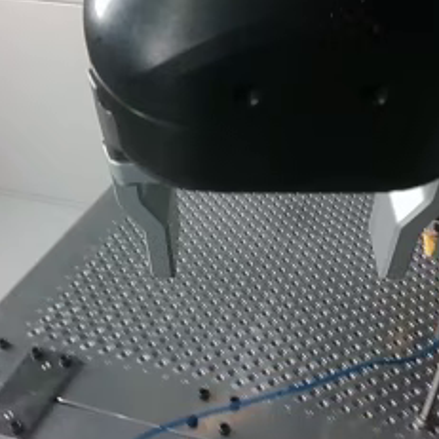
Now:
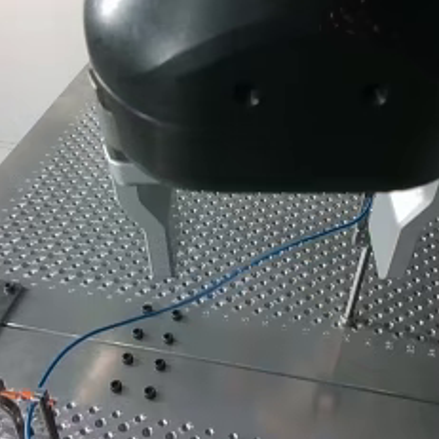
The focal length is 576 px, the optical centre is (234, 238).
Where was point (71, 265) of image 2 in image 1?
[129, 339]
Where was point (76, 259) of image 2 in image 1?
[135, 333]
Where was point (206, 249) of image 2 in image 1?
[269, 330]
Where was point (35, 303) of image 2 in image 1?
[89, 378]
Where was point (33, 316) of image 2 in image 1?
[86, 393]
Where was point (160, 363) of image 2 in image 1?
out of view
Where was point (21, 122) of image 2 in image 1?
[91, 184]
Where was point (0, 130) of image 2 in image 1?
[71, 190]
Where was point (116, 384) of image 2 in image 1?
out of view
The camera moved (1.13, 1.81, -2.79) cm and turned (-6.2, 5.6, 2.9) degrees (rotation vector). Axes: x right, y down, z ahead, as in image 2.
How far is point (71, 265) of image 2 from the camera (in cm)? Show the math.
Match in image 1: (129, 339)
Lens distortion: small
Corrected for the turn = (129, 339) rotated by (6.2, -5.6, -2.9) degrees = (75, 284)
Disparity in y = 284 - 265 = 19 px
Pixels from centre = 284 - 238 = 46 px
Depth = (focal length · move down - pixels from centre · move ahead) / disparity = (576 · 1.81 - 46 · (-2.79)) / 19 = (1042.56 - (-128.34)) / 19 = 1170.9 / 19 = 61.6 cm
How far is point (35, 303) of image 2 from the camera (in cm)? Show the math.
Match in image 1: (89, 378)
Lens distortion: small
Corrected for the turn = (89, 378) rotated by (6.2, -5.6, -2.9) degrees = (37, 325)
Disparity in y = 325 - 303 = 22 px
Pixels from centre = 325 - 238 = 87 px
Depth = (focal length · move down - pixels from centre · move ahead) / disparity = (576 · 1.81 - 87 · (-2.79)) / 22 = (1042.56 - (-242.73)) / 22 = 1285.29 / 22 = 58.4 cm
